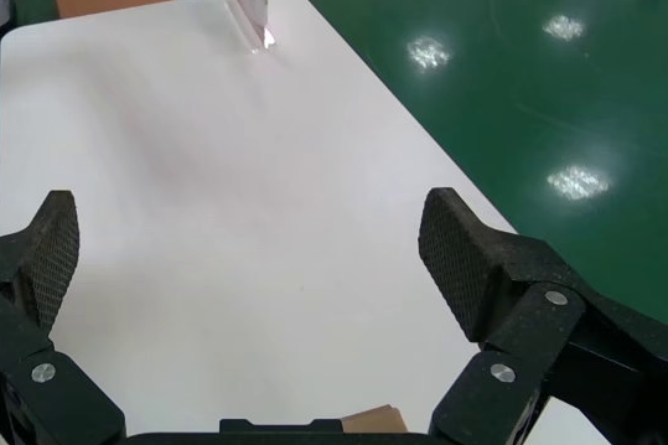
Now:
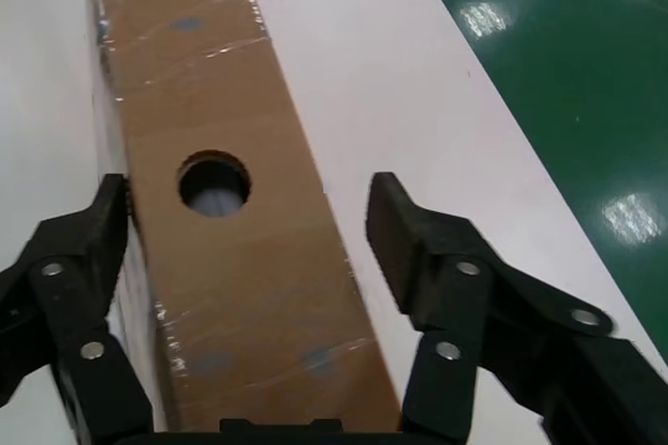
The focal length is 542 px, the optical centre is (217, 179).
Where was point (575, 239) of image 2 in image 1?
out of view
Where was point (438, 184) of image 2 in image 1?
out of view
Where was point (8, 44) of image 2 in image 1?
[177, 354]
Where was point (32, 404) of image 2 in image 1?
out of view
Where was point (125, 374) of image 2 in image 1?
on the gripper
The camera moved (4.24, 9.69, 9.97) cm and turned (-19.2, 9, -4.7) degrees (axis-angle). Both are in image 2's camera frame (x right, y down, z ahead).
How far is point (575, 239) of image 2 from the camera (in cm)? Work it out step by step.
Same point in image 1: out of view, so can't triangulate
Depth ≈ 41.5 cm
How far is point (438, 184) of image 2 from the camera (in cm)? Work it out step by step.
Same point in image 1: out of view, so can't triangulate
Depth ≈ 42.9 cm
